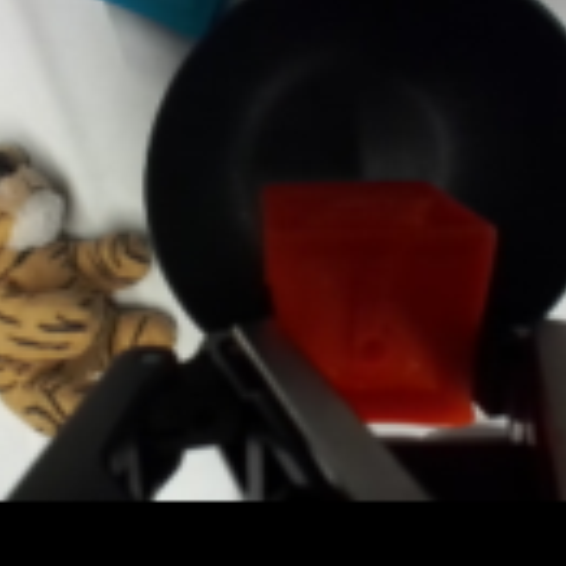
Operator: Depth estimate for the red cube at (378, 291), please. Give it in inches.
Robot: 5.1 in
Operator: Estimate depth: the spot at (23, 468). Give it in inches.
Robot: 12.8 in
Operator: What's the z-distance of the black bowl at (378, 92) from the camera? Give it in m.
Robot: 0.240 m
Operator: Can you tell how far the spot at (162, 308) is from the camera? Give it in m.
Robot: 0.284 m
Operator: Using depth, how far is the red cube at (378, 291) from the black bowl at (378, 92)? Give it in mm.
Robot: 145 mm
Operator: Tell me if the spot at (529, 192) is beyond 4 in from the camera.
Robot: Yes
